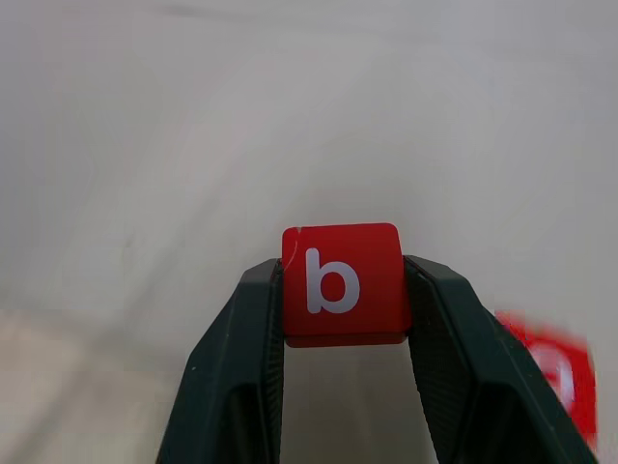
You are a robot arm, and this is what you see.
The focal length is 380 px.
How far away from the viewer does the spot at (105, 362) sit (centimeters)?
12

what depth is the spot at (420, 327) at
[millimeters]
79

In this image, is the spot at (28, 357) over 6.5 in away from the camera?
No

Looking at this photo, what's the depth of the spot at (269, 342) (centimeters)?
6

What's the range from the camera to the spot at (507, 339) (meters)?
0.06

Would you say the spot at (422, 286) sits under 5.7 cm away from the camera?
No

